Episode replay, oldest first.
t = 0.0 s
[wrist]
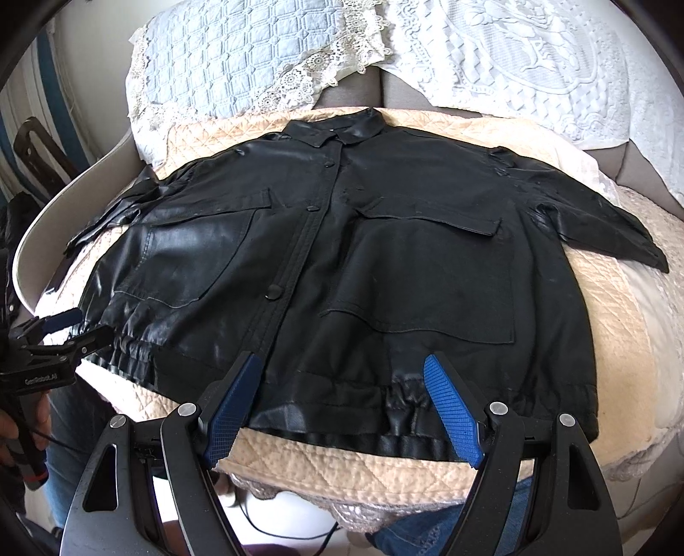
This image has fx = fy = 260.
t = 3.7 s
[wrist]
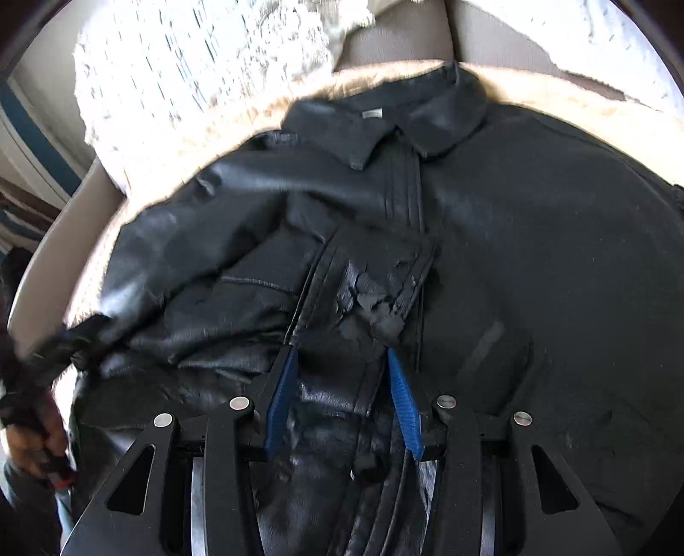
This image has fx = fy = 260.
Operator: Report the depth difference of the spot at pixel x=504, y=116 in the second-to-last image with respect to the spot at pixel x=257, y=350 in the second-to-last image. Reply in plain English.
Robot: The distance from the camera to the spot at pixel x=504, y=116 in the second-to-last image minus the distance to the spot at pixel x=257, y=350 in the second-to-last image comes out to 19.8 centimeters.
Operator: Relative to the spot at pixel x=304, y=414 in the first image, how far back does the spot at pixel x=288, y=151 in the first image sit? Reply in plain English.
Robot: Relative to the spot at pixel x=304, y=414 in the first image, the spot at pixel x=288, y=151 in the first image is further back by 26.8 centimeters.
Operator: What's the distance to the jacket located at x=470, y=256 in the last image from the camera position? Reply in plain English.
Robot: In camera coordinates, the jacket located at x=470, y=256 in the last image has a depth of 13.3 centimeters.
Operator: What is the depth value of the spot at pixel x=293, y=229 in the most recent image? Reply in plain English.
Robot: The distance from the camera to the spot at pixel x=293, y=229 in the most recent image is 17.3 centimeters.
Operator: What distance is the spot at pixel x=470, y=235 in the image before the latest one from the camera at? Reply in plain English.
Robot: From the lens, the spot at pixel x=470, y=235 in the image before the latest one is about 23.4 centimeters away.
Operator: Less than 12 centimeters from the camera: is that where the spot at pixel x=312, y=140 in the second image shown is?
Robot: no
